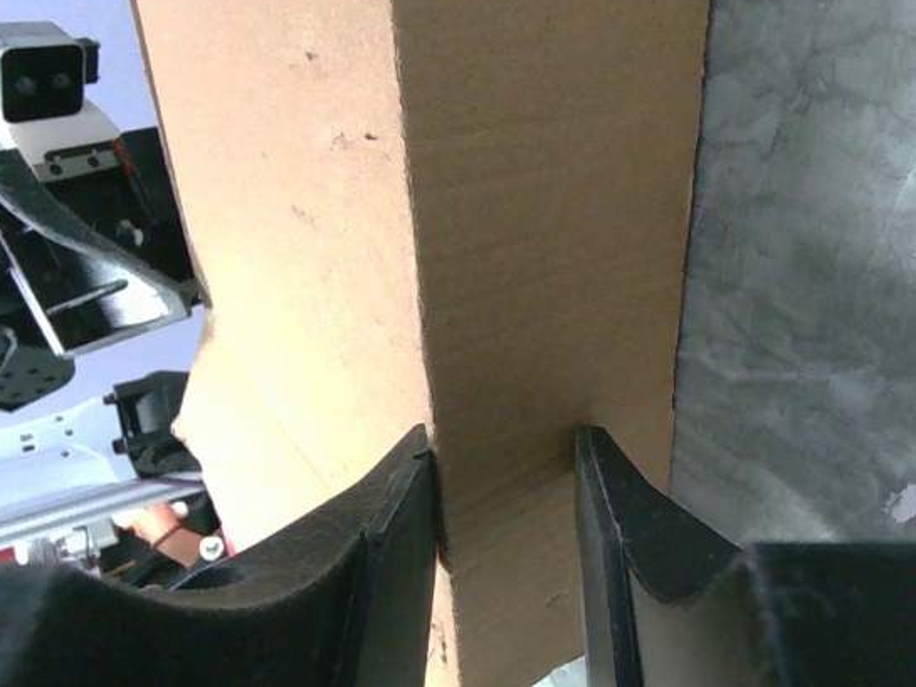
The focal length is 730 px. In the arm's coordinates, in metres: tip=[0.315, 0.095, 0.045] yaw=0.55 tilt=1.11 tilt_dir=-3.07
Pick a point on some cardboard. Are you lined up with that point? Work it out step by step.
Cardboard: pixel (429, 101)
Going straight down, the gripper lands at: (644, 402)
Error right in the picture ≈ 0.010 m (measured in the arm's xy plane; from this camera angle, the point appears left of the landing spot)
Error up in the picture ≈ 0.069 m
Picture right, in the arm's axes = (cos(yaw), sin(yaw)) = (cos(0.55), sin(0.55)) = (0.853, 0.523)
Picture up, in the arm's axes = (-sin(yaw), cos(yaw)) = (-0.523, 0.853)
Move = error right * picture right + error up * picture up = 0.010 * (0.853, 0.523) + 0.069 * (-0.523, 0.853) = (-0.028, 0.064) m
New position = tip + move = (0.315, 0.095) + (-0.028, 0.064) = (0.287, 0.159) m
Length of the move = sqrt((-0.028)^2 + 0.064^2) = 0.070 m
Lined up (within 0.02 m)? 0.070 >= 0.02, so no
